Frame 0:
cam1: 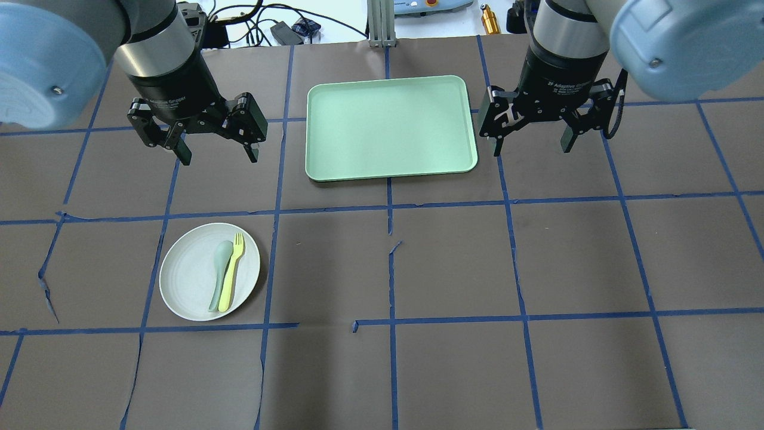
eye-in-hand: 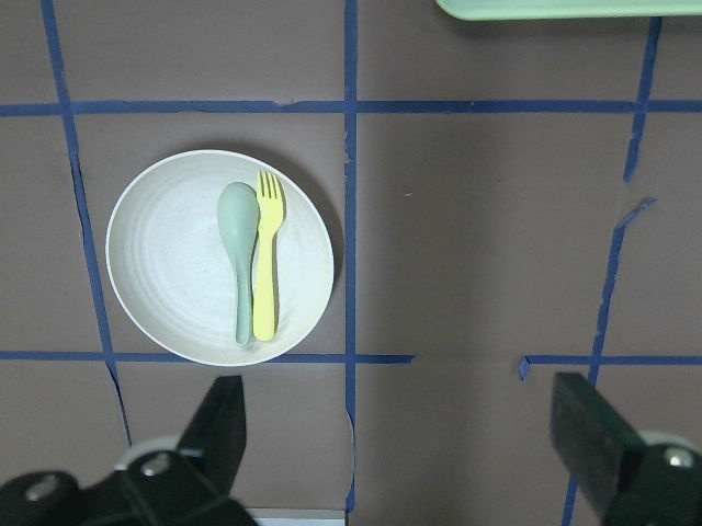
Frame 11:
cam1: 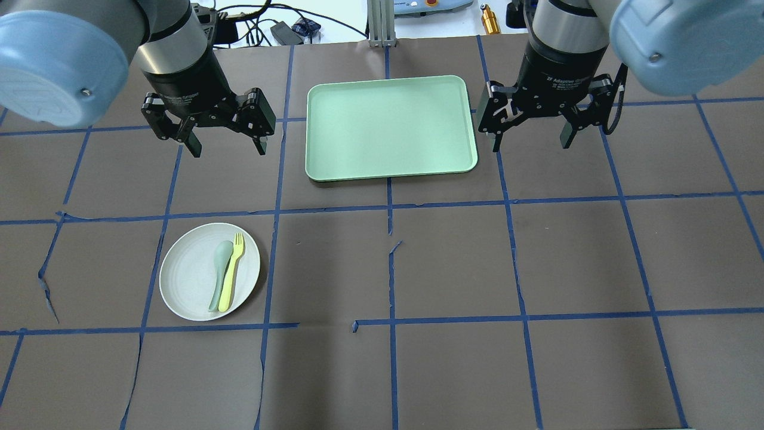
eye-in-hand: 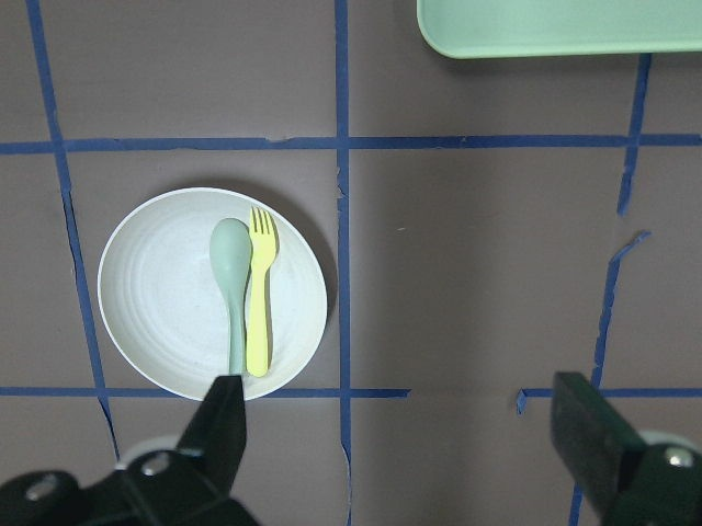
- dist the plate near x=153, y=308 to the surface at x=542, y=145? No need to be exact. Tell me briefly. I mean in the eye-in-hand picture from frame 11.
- Around 0.37 meters.
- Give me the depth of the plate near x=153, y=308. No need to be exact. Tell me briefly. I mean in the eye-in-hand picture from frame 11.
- About 0.47 meters from the camera.
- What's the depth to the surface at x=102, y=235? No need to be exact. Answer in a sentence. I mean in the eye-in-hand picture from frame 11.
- I'd estimate 0.45 meters.
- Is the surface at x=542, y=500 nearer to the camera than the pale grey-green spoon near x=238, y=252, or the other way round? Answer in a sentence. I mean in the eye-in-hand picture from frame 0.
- It looks like the pale grey-green spoon near x=238, y=252 is nearer.
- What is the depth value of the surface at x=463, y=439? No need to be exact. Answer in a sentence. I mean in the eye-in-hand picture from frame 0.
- The surface at x=463, y=439 sits about 0.53 meters away.
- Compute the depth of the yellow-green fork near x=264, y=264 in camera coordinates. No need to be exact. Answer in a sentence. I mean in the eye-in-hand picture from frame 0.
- It's roughly 0.46 meters from the lens.
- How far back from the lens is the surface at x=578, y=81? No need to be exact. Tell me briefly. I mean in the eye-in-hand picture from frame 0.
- Looks like 0.41 meters.
